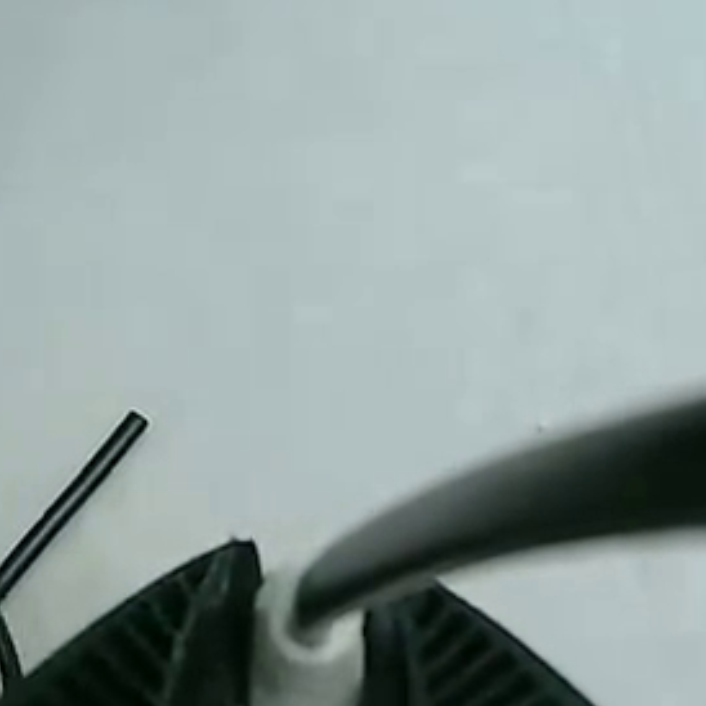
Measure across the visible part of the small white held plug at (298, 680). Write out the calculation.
Real span: about 1.2 cm
Opposite edges: (251, 680), (362, 680)
Span in pixels = 362 - 251 = 111 px
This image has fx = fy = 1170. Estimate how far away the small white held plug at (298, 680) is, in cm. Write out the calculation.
Depth = focal length * real span / span in pixels = 1170 * 1.2 / 111 = 12.6 cm
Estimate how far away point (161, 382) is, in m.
0.273
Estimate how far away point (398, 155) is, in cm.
28.7
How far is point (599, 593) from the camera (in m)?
0.235
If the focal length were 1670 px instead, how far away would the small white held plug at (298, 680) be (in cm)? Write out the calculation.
Depth = focal length * real span / span in pixels = 1670 * 1.2 / 111 = 18.1 cm
